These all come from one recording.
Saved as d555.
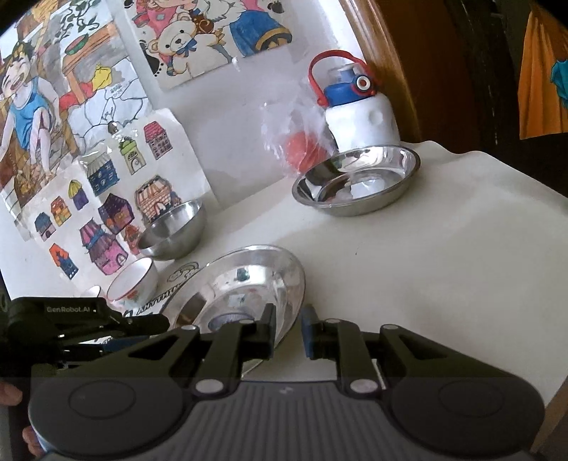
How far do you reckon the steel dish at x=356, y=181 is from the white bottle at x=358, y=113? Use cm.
Approximately 10.8 centimetres
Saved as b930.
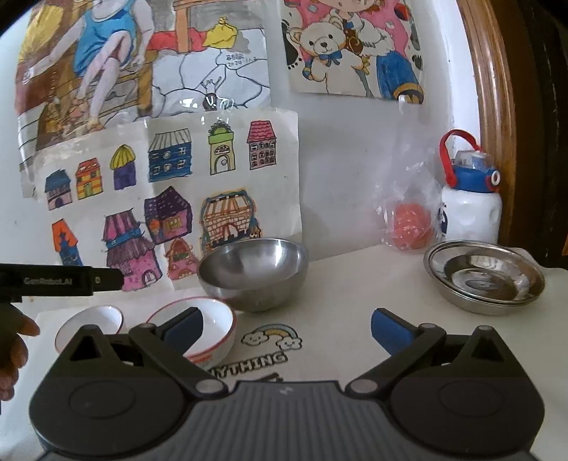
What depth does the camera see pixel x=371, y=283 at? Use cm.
Approximately 31.4 centimetres
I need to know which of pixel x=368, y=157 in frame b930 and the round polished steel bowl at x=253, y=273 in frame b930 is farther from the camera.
Pixel x=368, y=157 in frame b930
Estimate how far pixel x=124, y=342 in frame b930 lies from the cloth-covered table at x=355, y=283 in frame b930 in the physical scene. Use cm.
Approximately 28.2 centimetres
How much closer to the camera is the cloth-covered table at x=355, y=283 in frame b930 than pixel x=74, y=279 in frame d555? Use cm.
8.8 centimetres
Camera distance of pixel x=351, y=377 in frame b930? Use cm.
Approximately 18.9 centimetres
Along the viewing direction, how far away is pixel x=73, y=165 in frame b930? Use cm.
Approximately 24.2 centimetres
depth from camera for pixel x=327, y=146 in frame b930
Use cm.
Approximately 34.7 centimetres
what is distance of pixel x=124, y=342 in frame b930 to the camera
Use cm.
Approximately 7.4 centimetres
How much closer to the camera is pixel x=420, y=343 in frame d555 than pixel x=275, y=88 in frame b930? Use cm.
22.3 centimetres
